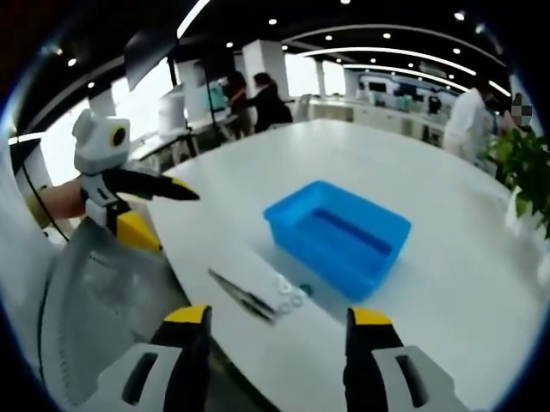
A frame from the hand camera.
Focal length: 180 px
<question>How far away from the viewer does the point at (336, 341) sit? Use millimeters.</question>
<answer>The depth is 150 mm.</answer>
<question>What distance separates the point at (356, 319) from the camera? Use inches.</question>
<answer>About 3.2 in from the camera.</answer>
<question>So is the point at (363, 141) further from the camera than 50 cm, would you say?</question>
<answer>Yes</answer>
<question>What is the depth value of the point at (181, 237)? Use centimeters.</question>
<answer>It's roughly 30.3 cm from the lens.</answer>
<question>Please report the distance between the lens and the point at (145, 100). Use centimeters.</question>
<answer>Maybe 233.4 cm.</answer>
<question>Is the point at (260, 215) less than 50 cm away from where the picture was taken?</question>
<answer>Yes</answer>
